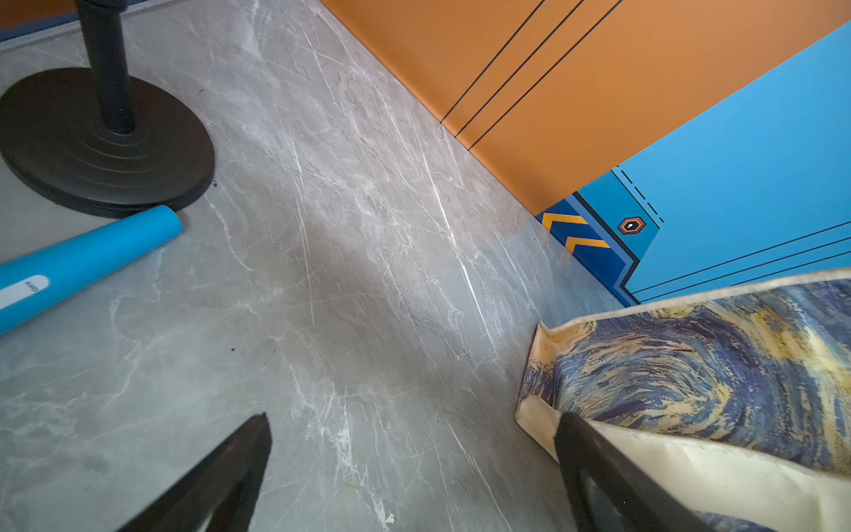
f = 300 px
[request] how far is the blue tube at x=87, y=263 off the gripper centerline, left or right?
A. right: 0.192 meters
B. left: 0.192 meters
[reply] B.
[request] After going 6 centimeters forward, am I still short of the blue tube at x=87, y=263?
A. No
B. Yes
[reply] B.
